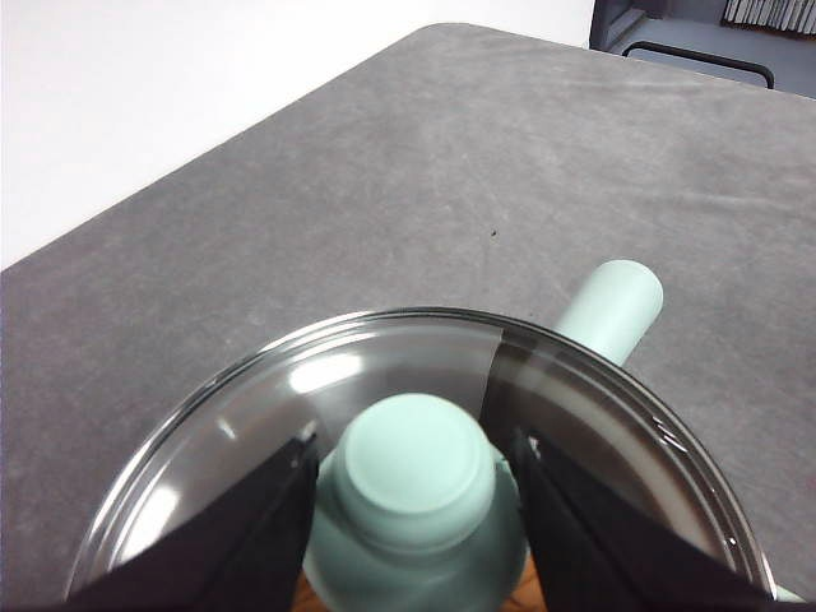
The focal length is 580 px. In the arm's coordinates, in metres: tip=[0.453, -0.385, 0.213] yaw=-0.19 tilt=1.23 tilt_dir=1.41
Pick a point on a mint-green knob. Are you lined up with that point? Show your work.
Mint-green knob: pixel (415, 490)
Going straight down, the gripper lands at: (422, 446)
Offset right in the picture ≈ -0.001 m
Offset up in the picture ≈ -0.016 m
Picture right, in the arm's axes = (cos(yaw), sin(yaw)) = (cos(-0.19), sin(-0.19)) = (0.982, -0.189)
Picture up, in the arm's axes = (-sin(yaw), cos(yaw)) = (0.189, 0.982)
Move = offset right × picture right + offset up × picture up = -0.001 × (0.982, -0.189) + (-0.016) × (0.189, 0.982) = (-0.004, -0.016) m
New position = tip + move = (0.453, -0.385) + (-0.004, -0.016) = (0.449, -0.401) m
Distance to move = √((-0.004)² + (-0.016)²) = 0.016 m
Lined up (within 0.02 m)? 0.016 < 0.02, so yes
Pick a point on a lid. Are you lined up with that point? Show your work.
Lid: pixel (421, 384)
Going straight down, the gripper lands at: (422, 446)
Offset right in the picture ≈ -0.003 m
Offset up in the picture ≈ 0.057 m
Picture right, in the arm's axes = (cos(yaw), sin(yaw)) = (cos(-0.19), sin(-0.19)) = (0.982, -0.189)
Picture up, in the arm's axes = (-sin(yaw), cos(yaw)) = (0.189, 0.982)
Move = offset right × picture right + offset up × picture up = -0.003 × (0.982, -0.189) + 0.057 × (0.189, 0.982) = (0.008, 0.057) m
New position = tip + move = (0.453, -0.385) + (0.008, 0.057) = (0.461, -0.328) m
Distance to move = √(0.008² + 0.057²) = 0.058 m
Lined up (within 0.02 m)? 0.058 ≥ 0.02, so no
